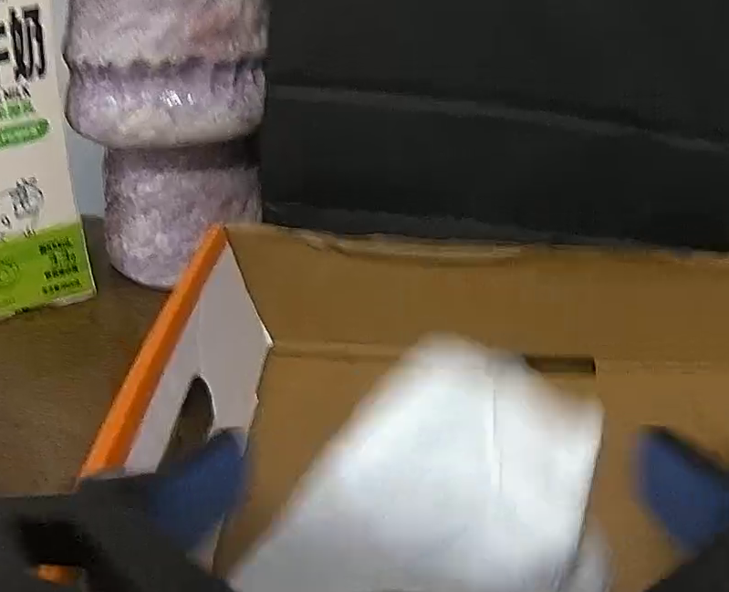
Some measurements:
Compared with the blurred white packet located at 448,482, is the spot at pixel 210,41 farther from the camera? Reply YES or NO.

YES

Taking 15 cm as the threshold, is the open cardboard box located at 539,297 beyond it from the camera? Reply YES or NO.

YES

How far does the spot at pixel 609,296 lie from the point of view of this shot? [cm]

32.5 cm or so.

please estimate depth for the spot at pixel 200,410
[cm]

Estimated at 25.8 cm.

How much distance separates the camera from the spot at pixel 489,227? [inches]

Roughly 13.7 in from the viewpoint.

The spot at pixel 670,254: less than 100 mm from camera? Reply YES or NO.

NO

